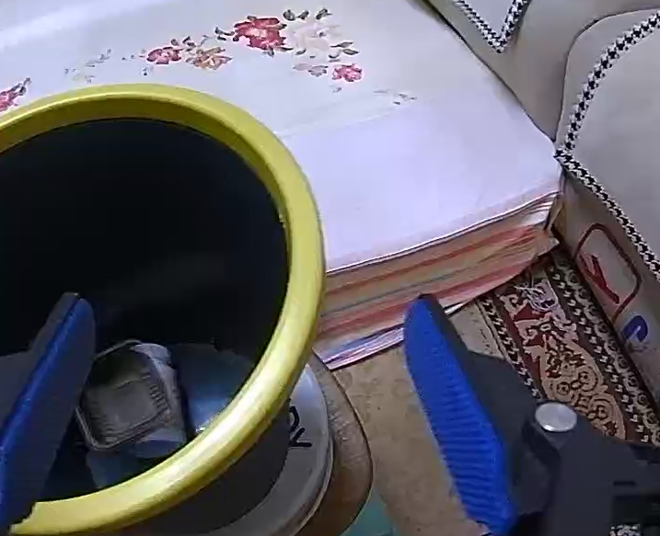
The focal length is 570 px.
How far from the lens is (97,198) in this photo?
0.312 meters

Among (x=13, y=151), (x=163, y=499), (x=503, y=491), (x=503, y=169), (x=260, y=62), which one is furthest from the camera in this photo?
(x=260, y=62)

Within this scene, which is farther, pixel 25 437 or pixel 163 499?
pixel 163 499

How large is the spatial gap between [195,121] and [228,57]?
873 mm

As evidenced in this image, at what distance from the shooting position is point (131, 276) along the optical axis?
1.186 feet

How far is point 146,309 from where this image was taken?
1.283 ft

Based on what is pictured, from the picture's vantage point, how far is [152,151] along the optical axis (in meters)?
0.293

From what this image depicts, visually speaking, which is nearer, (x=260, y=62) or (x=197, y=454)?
(x=197, y=454)

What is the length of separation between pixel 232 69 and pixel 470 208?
21.45 inches

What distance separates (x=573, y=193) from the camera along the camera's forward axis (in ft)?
2.727

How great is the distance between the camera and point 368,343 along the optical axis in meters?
0.882

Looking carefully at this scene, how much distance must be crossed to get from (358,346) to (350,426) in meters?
0.379

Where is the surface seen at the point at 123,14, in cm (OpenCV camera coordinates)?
(-49.2, -60.6, 120.0)

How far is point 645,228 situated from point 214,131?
59.7 cm

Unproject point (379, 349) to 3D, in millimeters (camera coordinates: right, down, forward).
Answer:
(80, 130, 891)

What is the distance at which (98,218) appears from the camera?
0.322 m

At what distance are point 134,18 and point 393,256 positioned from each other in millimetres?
885

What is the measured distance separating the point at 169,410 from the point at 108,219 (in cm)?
14.8

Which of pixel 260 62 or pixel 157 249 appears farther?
pixel 260 62

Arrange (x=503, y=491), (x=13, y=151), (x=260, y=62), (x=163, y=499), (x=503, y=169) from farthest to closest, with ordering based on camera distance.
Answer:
(x=260, y=62)
(x=503, y=169)
(x=13, y=151)
(x=163, y=499)
(x=503, y=491)

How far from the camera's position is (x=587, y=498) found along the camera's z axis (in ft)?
0.221

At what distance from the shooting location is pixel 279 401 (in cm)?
18.7

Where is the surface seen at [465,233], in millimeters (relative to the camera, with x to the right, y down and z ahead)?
(197, -46, 810)
